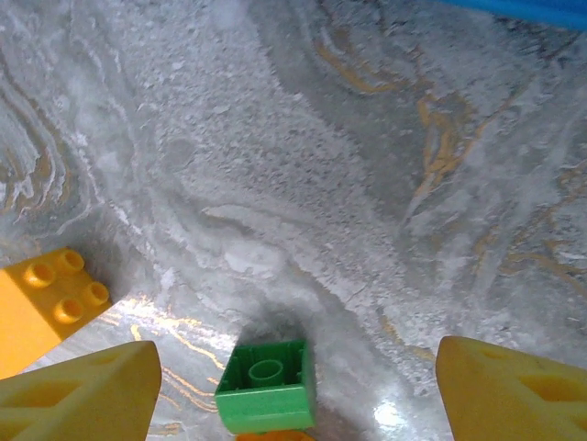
gripper axis vs the small green plastic brick at [266, 392]: inside 0.024 m? Answer: No
gripper axis vs the orange-yellow brick at [49, 298]: inside 0.05 m? Answer: No
how far r the fingers from the blue tray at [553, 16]
No need to be exact. Answer: 0.14 m
The orange-yellow brick at [49, 298] is how far from the camera? No need to be exact. Answer: 0.13 m
